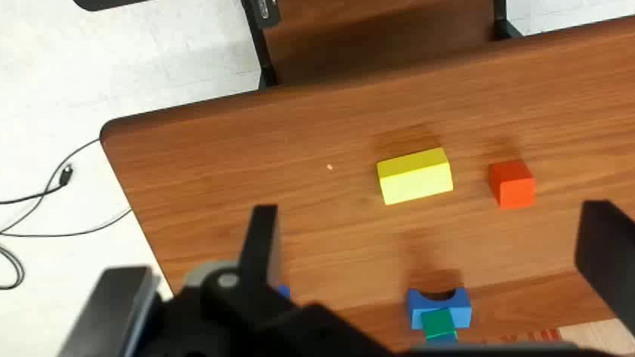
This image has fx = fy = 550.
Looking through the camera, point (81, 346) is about 9.5cm away.
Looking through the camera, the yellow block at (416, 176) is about 47.4cm away.
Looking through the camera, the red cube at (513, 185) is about 47.4cm away.
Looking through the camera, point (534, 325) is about 61.5cm away.
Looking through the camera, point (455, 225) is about 53.6cm away.
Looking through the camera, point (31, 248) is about 156.0cm away.
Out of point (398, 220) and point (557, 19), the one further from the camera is point (557, 19).
